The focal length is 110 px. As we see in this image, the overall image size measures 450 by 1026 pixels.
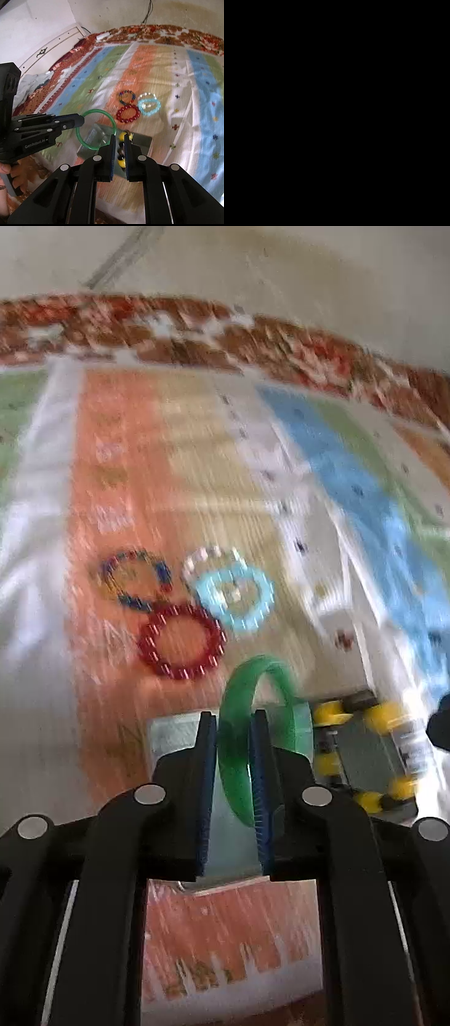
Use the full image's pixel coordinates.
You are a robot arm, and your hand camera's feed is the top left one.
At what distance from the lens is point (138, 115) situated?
30.4 centimetres

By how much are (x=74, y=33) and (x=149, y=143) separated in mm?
1354

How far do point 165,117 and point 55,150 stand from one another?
363mm

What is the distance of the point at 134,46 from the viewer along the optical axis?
59.6cm

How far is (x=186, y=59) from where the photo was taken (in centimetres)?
40.2

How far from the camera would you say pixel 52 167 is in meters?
0.269

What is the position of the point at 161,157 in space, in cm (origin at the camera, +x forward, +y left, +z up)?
(20.8, -11.2, -10.6)

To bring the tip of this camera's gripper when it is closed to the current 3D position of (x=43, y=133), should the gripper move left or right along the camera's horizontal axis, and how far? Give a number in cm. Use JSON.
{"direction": "left", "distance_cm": 8.4}

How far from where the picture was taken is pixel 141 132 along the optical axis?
0.271 m

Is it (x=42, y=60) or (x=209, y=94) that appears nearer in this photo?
(x=209, y=94)

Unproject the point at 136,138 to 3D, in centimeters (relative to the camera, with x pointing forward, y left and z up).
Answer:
(21.4, -5.1, -5.5)

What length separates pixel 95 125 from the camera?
0.249 meters

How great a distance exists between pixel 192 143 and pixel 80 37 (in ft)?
4.633

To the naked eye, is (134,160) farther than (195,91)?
No

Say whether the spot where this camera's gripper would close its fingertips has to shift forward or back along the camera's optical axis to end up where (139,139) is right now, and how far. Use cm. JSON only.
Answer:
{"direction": "forward", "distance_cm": 8.5}

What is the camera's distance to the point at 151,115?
0.955ft

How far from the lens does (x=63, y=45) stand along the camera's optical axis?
891 mm

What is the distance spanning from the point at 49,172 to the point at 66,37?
1247mm

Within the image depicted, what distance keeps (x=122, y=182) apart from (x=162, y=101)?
0.843 ft

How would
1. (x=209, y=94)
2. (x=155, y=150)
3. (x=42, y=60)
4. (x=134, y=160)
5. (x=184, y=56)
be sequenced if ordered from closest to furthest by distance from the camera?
1. (x=134, y=160)
2. (x=155, y=150)
3. (x=209, y=94)
4. (x=184, y=56)
5. (x=42, y=60)

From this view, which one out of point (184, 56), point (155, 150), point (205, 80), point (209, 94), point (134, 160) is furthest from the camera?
point (184, 56)

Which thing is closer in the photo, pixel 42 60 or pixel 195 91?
pixel 195 91

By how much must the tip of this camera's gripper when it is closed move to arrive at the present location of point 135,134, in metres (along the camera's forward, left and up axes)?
(0.078, -0.034, -0.007)

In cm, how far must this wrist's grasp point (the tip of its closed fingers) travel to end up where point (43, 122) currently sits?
13.2

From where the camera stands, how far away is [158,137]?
246 mm

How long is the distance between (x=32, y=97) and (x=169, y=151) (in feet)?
2.660

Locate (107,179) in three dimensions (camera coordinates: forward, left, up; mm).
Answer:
(61, 4, -46)
